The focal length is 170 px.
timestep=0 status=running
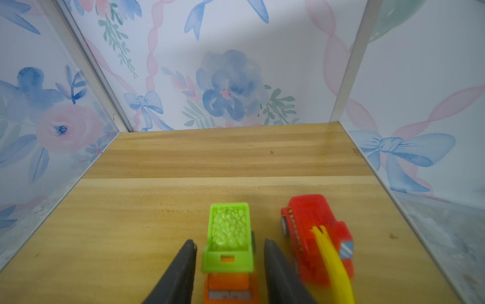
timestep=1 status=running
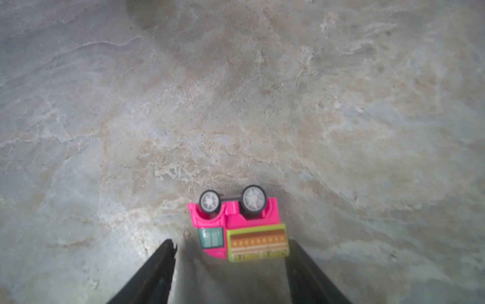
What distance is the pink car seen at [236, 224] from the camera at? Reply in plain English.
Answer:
From the viewpoint of this photo, the pink car seen at [236, 224] is 8.5 centimetres away.
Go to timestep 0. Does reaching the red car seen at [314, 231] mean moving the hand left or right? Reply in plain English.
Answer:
The lateral correction needed for the red car seen at [314, 231] is to the right.
